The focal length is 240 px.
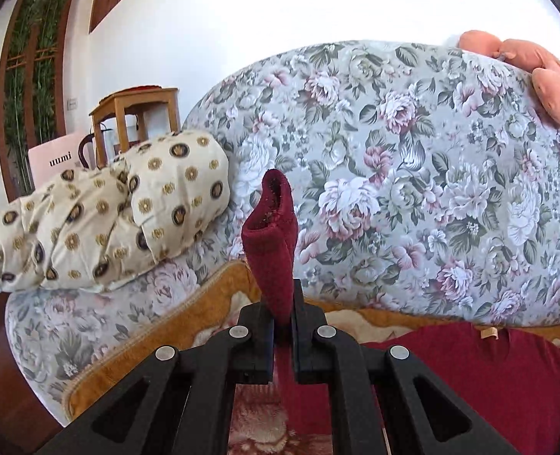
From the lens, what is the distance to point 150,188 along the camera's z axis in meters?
0.346

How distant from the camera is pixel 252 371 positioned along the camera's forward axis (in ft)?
0.212

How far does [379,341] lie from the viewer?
0.347 m

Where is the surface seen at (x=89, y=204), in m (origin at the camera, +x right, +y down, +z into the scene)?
(-0.296, -0.037, 0.279)

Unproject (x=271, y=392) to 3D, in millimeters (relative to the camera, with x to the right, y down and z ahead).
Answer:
(-12, 229, 273)

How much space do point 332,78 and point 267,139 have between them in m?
0.194

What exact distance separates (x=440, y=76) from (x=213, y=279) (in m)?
0.614

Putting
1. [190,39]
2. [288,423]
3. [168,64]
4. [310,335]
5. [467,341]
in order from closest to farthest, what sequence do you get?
[310,335]
[288,423]
[467,341]
[190,39]
[168,64]

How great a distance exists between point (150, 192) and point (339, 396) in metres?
0.387

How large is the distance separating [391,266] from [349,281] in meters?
0.087

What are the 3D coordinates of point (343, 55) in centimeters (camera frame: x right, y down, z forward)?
(12.9, -35.2, 38.0)

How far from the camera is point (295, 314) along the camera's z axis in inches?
3.63

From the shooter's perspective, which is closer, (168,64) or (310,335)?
(310,335)

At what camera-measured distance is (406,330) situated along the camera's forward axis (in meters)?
0.357

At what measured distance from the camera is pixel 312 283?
472 millimetres

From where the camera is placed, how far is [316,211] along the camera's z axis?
464 millimetres

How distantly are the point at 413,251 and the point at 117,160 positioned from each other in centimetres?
63.8

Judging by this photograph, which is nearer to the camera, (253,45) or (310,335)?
(310,335)

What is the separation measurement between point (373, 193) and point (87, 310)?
55.5 cm

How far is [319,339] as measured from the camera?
0.075 meters

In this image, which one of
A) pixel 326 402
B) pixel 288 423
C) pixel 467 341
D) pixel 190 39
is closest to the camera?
pixel 288 423

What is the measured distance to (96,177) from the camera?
314 millimetres

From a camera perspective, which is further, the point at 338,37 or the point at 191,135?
the point at 338,37
